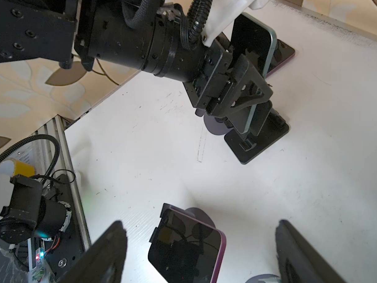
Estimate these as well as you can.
The up/down move of the end effector in its own frame that lines it up with the purple phone located at (185, 257) is 16.5cm down.
The black folding stand located at (259, 141) lies roughly 32.9cm from the fingertips.
With respect to the gripper tips, the lateral displacement of the purple phone located at (185, 257) is 1.6cm to the left.
From where the picture was taken, the purple phone located at (185, 257) is about 24.7cm away.
